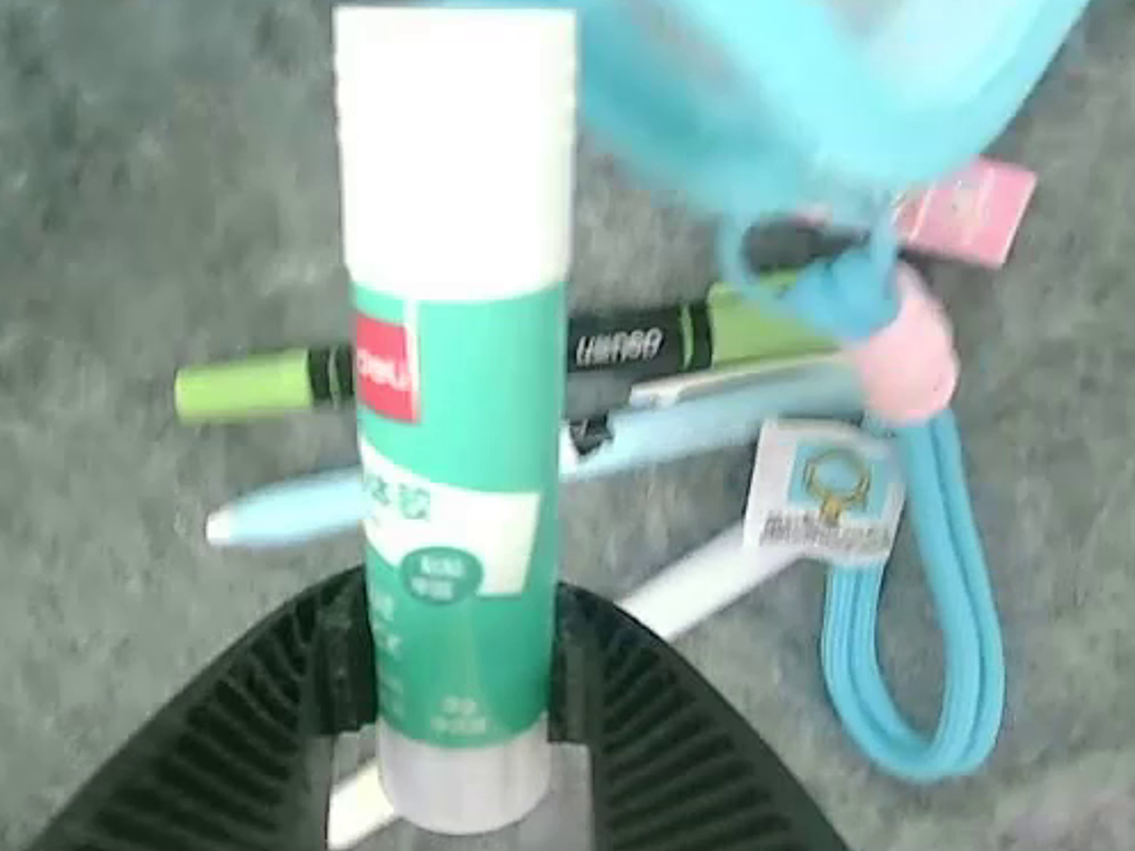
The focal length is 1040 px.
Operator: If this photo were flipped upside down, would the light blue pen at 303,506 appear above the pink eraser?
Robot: yes
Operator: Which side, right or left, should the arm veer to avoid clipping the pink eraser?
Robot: left
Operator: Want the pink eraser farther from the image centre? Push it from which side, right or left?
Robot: left
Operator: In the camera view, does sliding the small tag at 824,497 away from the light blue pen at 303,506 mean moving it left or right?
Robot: right
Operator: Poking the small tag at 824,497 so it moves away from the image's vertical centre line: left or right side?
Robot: left
